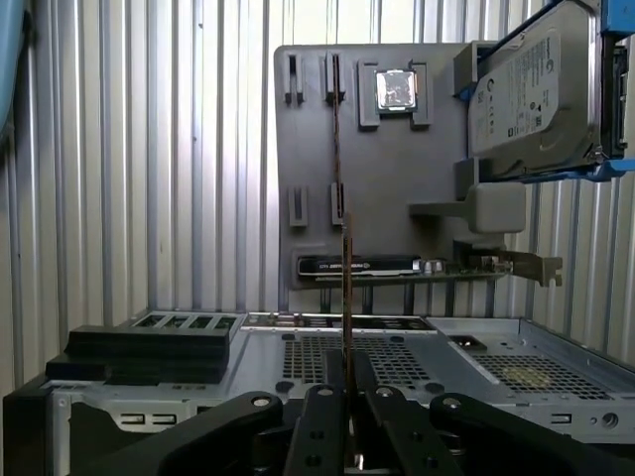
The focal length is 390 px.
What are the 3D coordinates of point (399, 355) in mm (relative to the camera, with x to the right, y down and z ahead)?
(54, 75, 259)

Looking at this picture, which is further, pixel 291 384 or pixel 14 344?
pixel 14 344

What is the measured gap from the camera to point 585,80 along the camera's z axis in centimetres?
21.2

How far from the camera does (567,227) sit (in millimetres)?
370

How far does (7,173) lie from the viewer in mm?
338

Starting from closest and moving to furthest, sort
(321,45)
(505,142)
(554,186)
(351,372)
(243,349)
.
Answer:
1. (351,372)
2. (243,349)
3. (505,142)
4. (321,45)
5. (554,186)

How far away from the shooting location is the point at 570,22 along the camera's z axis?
21.9 centimetres

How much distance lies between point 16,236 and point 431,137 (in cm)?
37.7

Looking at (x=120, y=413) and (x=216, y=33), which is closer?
(x=120, y=413)

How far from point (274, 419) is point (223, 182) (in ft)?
0.889

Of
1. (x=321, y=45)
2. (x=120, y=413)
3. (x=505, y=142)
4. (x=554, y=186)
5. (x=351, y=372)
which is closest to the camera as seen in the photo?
(x=351, y=372)

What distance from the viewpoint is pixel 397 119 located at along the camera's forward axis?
0.343 m

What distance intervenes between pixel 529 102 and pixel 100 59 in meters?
0.342

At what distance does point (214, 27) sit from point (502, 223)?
0.287 meters

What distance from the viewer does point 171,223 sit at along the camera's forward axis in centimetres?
34.8

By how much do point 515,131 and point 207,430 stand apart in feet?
0.900

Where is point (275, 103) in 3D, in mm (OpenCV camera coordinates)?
(-37, -120, 338)

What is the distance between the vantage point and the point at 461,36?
34.6 cm

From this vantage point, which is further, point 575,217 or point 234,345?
point 575,217

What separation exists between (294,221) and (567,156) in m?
0.196

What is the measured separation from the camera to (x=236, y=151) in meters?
0.346

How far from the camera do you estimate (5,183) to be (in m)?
0.338

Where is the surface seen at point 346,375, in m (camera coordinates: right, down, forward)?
(0.010, 0.048, 0.140)
